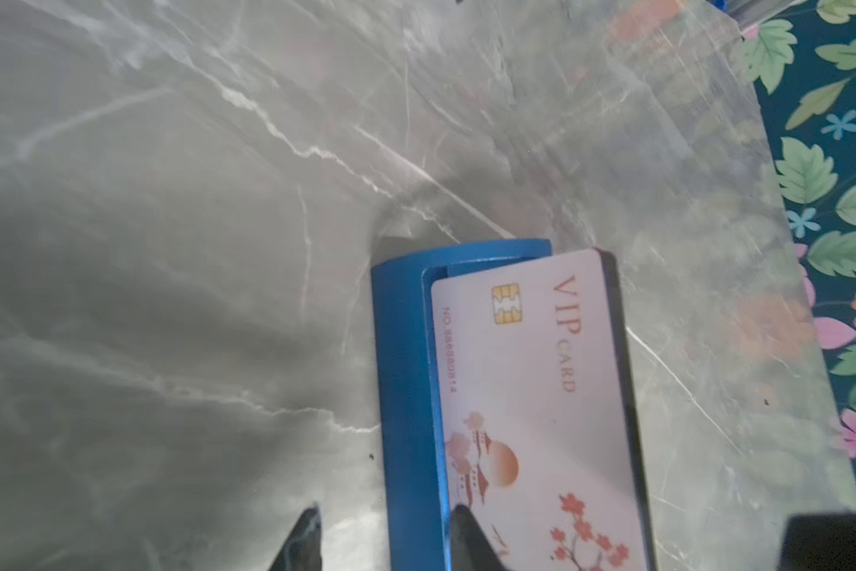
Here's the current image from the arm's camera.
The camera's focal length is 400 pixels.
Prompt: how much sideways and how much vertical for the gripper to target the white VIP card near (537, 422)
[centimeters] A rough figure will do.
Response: 4 cm right, 1 cm up

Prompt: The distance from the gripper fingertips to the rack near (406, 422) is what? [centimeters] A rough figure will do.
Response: About 4 cm

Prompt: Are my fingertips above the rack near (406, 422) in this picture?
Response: No

